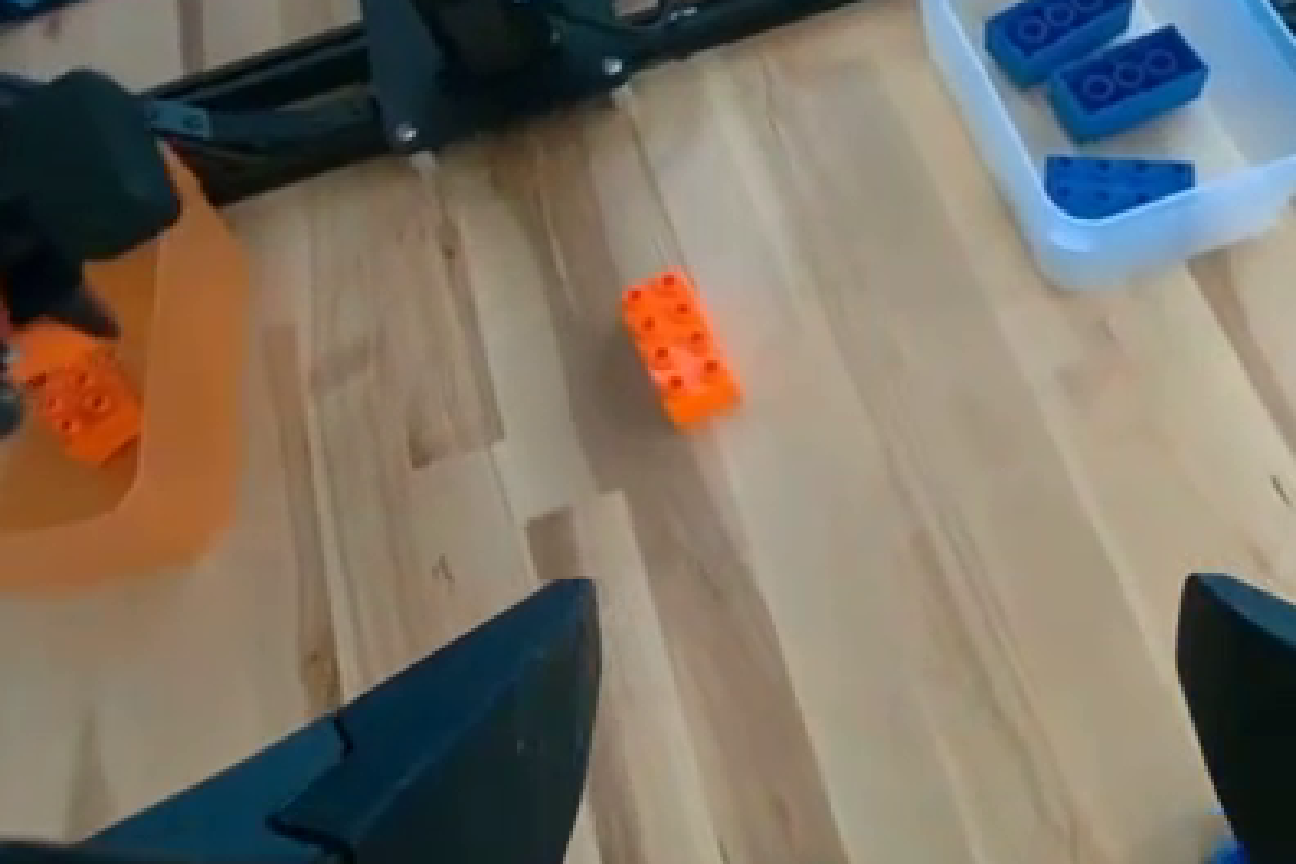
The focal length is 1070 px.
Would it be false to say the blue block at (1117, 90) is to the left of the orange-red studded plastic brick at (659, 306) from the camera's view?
yes
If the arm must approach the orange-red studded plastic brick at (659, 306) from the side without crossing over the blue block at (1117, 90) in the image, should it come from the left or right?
left
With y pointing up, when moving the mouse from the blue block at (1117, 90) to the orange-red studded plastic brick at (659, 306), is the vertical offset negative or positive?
negative
